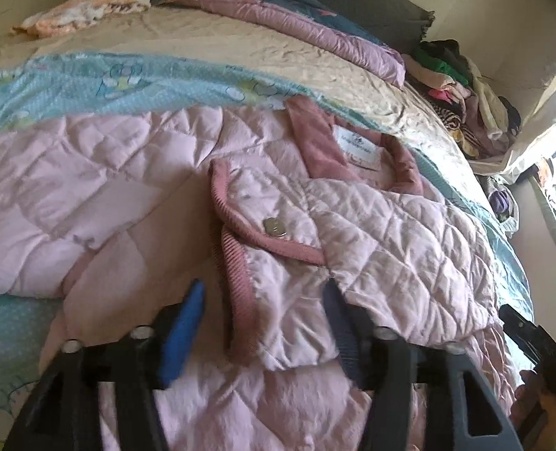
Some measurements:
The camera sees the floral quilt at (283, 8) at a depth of 71.7 cm.
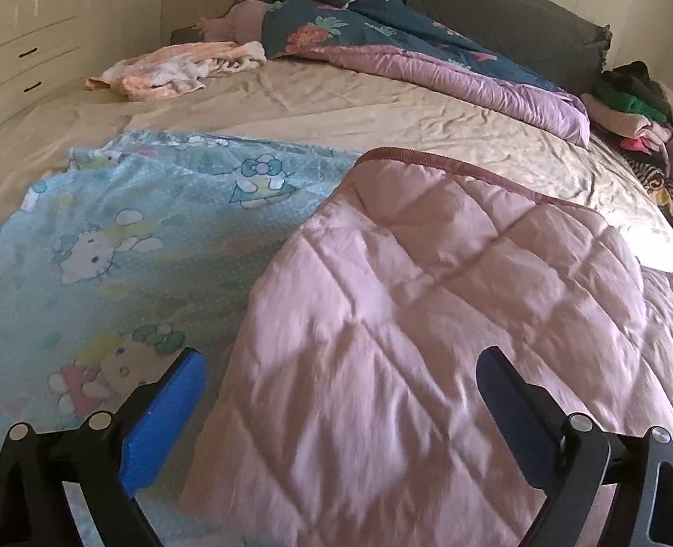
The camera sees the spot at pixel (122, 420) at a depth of 6.5 cm.
